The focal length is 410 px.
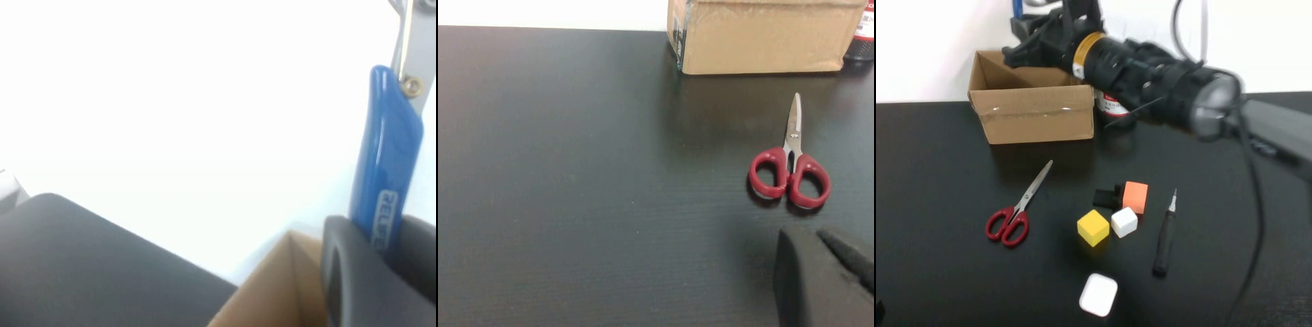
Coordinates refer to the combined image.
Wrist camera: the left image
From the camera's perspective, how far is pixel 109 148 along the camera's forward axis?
1.601 feet

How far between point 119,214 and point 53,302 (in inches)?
5.44

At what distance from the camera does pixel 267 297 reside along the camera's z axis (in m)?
0.296

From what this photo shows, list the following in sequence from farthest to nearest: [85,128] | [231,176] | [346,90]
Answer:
1. [85,128]
2. [231,176]
3. [346,90]

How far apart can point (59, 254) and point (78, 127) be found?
6.72 inches

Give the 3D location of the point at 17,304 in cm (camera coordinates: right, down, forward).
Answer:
(-22.3, 15.6, 47.3)

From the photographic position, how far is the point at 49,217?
24.37 inches

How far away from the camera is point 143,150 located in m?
0.447

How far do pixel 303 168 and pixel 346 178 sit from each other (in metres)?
0.034

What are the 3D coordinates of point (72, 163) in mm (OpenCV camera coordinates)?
(-194, -7, 569)

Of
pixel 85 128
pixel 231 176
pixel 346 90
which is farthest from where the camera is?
pixel 85 128

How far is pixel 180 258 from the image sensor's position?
0.503 metres

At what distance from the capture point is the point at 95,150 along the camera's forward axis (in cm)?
51.2

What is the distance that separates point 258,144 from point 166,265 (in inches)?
8.99

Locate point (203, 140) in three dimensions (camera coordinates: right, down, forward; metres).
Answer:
(-0.008, -0.025, 0.378)

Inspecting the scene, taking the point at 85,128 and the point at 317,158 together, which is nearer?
the point at 317,158

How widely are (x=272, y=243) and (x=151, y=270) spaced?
17.5cm

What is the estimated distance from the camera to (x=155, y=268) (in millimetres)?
494

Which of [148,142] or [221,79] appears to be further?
[148,142]

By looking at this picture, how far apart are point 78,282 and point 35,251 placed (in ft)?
0.333

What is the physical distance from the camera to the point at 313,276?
1.063ft

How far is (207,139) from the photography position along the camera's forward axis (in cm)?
37.4

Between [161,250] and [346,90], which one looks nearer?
[346,90]
